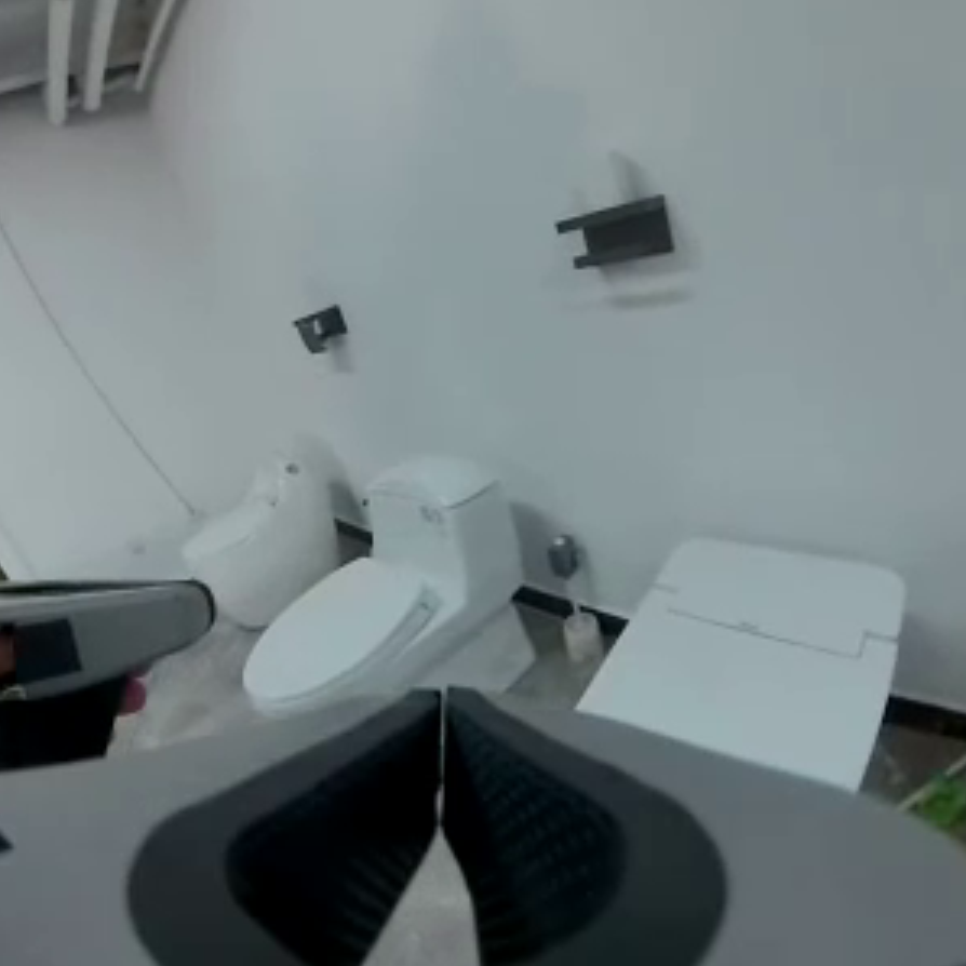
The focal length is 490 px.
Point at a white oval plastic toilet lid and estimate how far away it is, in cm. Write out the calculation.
Position in the image: (361, 607)
Edge pixels: (248, 689), (415, 578)
Size in pixels = √((415 - 248)² + (689 - 578)²) = 201 px
Real size ≈ 45.5 cm
Depth = focal length × real size / size in pixels = 490 × 45.5 / 201 = 110.9 cm
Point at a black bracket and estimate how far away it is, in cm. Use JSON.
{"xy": [620, 235], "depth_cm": 77.8}
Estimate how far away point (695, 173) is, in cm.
67.1
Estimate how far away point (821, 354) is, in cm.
65.7
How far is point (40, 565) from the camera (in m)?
1.960
